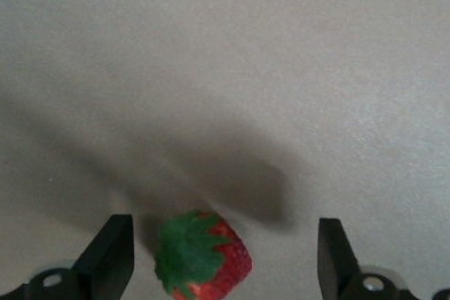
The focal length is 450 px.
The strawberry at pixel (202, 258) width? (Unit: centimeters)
Best guess: 2.9 centimeters.
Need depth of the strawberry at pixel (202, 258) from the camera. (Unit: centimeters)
Looks like 14.4 centimeters.
